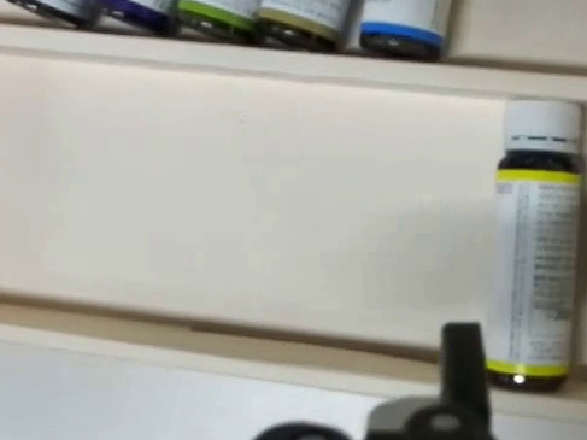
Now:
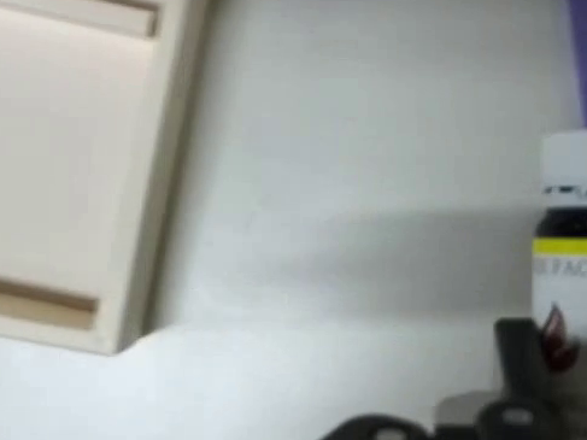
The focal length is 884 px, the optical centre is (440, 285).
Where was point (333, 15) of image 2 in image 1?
out of view
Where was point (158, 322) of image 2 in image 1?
out of view
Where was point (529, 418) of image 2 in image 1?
on the gripper
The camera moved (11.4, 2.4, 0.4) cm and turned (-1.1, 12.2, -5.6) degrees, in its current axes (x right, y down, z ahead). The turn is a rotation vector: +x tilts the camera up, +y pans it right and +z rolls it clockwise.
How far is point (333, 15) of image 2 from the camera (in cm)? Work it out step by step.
Match in image 1: out of view, so can't triangulate
Depth by eye ≈ 25.8 cm
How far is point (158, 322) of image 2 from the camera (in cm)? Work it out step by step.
Match in image 1: out of view, so can't triangulate
Depth by eye ≈ 26.4 cm
